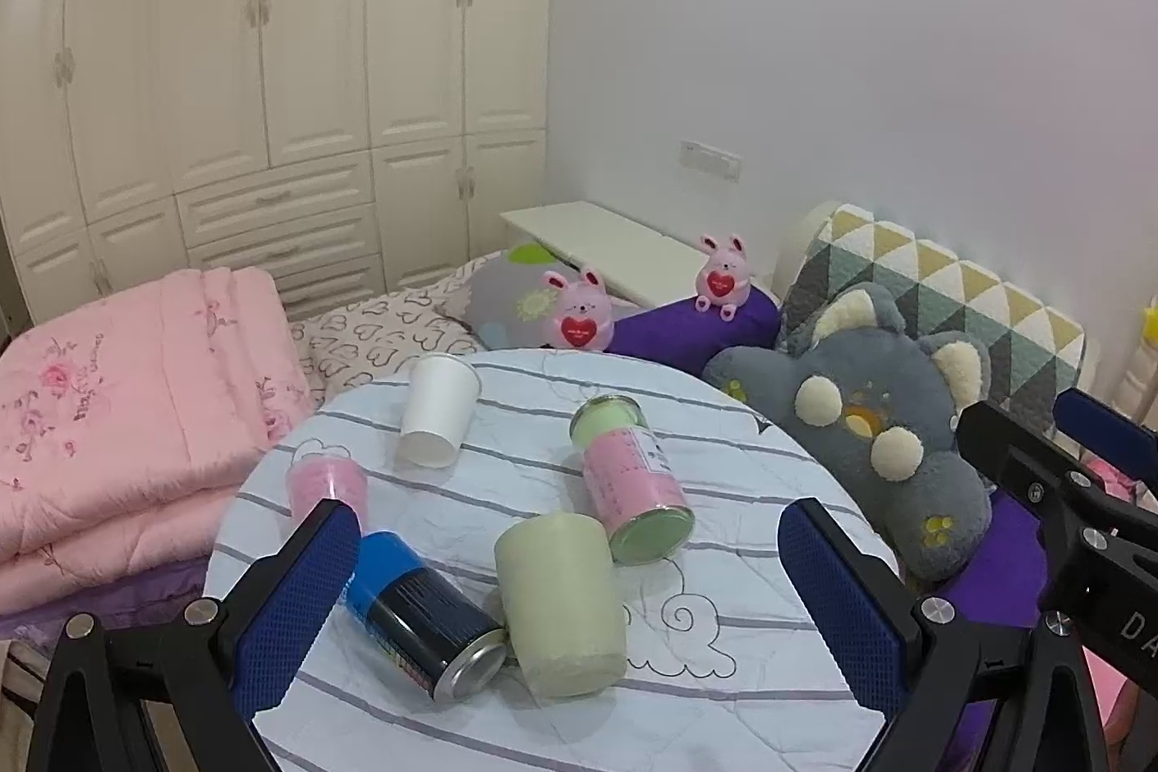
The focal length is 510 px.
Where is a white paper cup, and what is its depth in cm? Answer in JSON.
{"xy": [446, 385], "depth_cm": 44.2}
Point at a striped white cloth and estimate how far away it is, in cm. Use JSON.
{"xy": [701, 767], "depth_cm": 22.0}
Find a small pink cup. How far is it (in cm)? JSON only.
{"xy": [323, 475], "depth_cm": 34.5}
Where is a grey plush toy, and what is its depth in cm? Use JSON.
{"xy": [875, 400], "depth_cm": 75.8}
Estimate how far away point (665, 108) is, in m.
1.496
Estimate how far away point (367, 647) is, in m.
0.283
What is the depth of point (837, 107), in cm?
100.5
